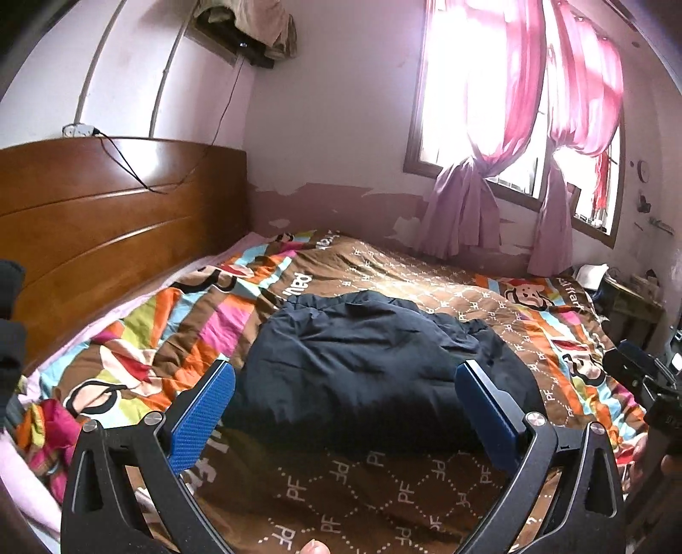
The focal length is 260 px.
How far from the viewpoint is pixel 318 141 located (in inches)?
48.53

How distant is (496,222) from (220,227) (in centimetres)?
141.9

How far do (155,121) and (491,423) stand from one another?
108.2 centimetres

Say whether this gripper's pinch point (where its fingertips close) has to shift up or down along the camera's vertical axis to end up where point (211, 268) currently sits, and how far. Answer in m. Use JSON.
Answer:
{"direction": "up", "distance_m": 0.093}

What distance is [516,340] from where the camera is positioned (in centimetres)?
62.2

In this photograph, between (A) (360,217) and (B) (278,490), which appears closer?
(B) (278,490)

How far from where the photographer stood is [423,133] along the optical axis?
117.2 centimetres

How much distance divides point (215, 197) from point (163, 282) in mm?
473

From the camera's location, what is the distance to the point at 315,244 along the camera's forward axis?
1.079 m

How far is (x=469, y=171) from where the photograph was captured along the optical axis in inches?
45.48

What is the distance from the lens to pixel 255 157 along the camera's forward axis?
4.210 ft

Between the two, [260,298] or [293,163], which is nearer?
[260,298]

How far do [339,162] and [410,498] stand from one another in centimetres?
138.8

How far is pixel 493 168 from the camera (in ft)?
3.799

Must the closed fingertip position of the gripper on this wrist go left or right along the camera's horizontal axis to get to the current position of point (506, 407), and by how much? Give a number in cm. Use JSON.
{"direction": "right", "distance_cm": 5.7}

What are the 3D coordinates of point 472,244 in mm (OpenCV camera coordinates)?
(687, -227, 1247)

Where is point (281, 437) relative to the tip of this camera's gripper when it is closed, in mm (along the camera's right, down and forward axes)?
(-75, 149, 148)

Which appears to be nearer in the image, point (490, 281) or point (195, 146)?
point (195, 146)

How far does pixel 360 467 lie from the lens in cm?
29.8

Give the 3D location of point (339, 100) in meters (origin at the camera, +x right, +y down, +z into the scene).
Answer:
(-0.016, -0.995, 1.133)

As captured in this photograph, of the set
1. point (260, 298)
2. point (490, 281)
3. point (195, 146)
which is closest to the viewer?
point (260, 298)

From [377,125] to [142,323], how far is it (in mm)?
1331

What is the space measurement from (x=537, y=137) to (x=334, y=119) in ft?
4.057

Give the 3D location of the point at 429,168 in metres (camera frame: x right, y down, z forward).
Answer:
(0.455, -0.630, 1.222)

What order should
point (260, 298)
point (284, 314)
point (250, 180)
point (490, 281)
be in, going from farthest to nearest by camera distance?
point (250, 180), point (490, 281), point (260, 298), point (284, 314)

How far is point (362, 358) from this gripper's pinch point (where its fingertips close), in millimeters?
229

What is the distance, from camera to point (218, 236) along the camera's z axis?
1.094 meters
